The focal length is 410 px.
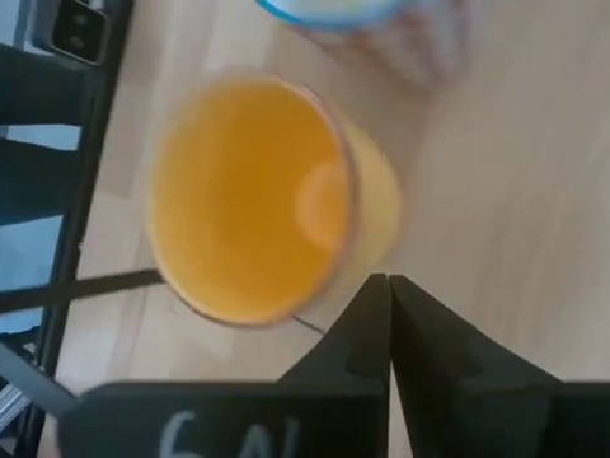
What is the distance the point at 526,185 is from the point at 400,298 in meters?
0.179

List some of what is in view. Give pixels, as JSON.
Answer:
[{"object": "orange mug", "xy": [254, 205]}]

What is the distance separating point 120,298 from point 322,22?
0.329m

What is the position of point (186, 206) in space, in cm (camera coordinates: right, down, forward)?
(-4.2, -0.8, 15.2)

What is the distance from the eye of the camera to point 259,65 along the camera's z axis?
12.16 inches

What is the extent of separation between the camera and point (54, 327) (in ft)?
1.397

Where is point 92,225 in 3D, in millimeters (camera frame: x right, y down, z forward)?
(-194, -3, 396)

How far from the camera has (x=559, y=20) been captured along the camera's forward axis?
0.216m

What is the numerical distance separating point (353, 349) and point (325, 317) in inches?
8.28

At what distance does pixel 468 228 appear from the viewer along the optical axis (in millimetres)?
240

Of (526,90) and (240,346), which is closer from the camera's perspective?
(526,90)

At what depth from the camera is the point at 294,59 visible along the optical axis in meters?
0.295

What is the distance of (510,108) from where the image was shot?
0.228 metres

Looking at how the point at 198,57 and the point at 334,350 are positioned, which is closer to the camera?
the point at 334,350

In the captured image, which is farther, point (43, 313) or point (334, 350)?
point (43, 313)

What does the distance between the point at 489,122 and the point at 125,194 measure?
0.990ft

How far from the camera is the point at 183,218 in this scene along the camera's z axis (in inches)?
5.97

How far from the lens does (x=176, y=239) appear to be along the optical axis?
0.149 meters
